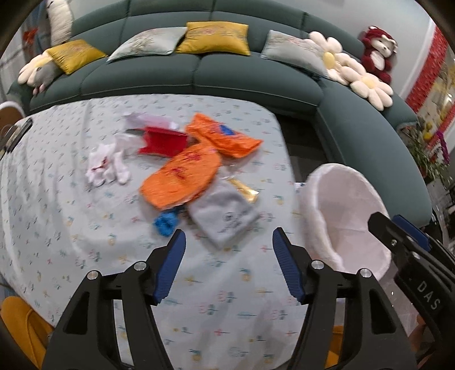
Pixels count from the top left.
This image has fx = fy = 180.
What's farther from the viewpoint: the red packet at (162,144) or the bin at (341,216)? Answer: The bin is the farther one.
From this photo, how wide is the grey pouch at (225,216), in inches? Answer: Best guess: 3.2 inches.
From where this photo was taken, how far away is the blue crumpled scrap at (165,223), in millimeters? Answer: It's roughly 217 millimeters from the lens.
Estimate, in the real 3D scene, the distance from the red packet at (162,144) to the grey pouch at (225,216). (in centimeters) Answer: About 17.9 centimeters.
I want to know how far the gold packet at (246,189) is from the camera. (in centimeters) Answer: The depth is 27.2 centimeters.
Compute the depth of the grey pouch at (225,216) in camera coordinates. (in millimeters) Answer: It's about 236 millimeters away.
